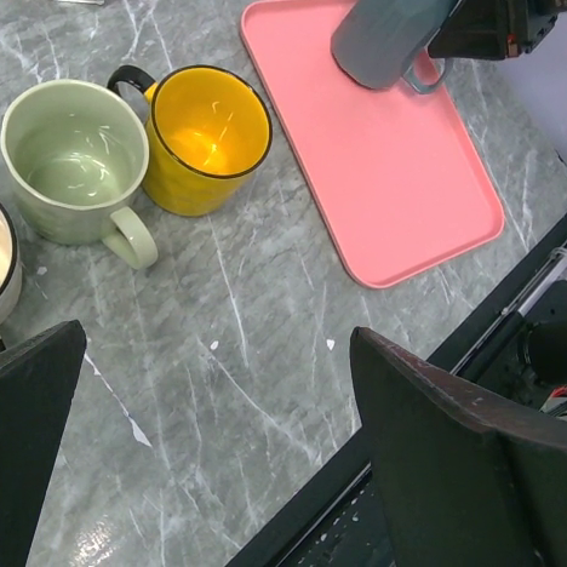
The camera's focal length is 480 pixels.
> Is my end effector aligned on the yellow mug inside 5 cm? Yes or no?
no
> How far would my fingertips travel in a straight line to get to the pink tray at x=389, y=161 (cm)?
40.3
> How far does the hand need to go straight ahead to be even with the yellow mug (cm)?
26.6
